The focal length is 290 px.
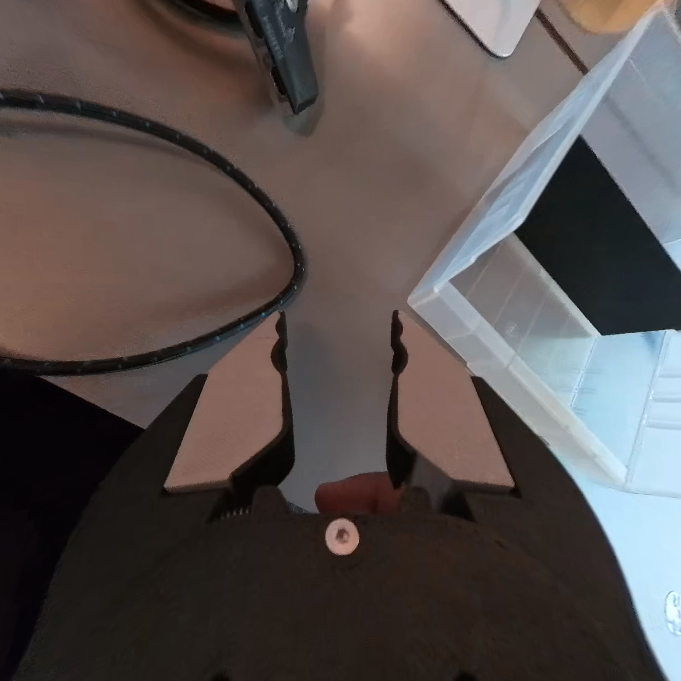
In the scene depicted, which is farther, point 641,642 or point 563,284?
point 563,284

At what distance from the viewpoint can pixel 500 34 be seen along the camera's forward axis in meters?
0.306

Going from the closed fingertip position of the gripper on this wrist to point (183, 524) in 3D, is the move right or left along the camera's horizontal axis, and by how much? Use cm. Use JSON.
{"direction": "left", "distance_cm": 2.9}

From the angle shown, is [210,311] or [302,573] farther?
[210,311]

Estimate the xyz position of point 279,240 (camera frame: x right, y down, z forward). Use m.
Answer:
(-0.040, -0.066, 0.189)

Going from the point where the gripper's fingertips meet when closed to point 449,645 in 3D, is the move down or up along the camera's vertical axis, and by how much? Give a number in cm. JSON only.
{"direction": "down", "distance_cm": 5.5}

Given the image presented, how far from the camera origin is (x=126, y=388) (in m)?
0.147

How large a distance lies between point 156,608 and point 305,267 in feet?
0.572

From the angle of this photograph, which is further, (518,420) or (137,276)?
(137,276)

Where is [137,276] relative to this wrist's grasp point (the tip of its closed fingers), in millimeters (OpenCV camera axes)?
(-111, -21, 4)

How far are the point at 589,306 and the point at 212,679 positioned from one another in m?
0.359

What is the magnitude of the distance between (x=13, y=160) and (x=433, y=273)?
241 mm

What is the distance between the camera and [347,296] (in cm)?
20.1

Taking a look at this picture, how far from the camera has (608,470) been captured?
0.643ft

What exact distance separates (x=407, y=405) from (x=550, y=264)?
273mm

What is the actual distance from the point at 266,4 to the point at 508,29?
0.318 meters

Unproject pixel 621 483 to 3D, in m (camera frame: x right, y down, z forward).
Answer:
(0.196, 0.099, 0.199)

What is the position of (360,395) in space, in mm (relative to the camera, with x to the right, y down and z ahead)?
(13, 37, 193)

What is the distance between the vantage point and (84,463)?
0.169 m

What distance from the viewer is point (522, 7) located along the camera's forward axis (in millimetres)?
328

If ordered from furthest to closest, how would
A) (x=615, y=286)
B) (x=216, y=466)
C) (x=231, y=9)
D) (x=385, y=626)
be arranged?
1. (x=615, y=286)
2. (x=231, y=9)
3. (x=216, y=466)
4. (x=385, y=626)

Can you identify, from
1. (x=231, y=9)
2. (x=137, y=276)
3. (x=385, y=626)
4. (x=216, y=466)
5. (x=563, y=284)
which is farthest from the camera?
(x=563, y=284)

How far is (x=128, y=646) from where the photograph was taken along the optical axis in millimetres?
38

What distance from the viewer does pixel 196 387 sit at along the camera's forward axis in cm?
8.7

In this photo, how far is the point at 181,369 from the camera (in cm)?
15.8

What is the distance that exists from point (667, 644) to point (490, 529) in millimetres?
418

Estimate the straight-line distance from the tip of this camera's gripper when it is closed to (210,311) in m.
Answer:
0.077
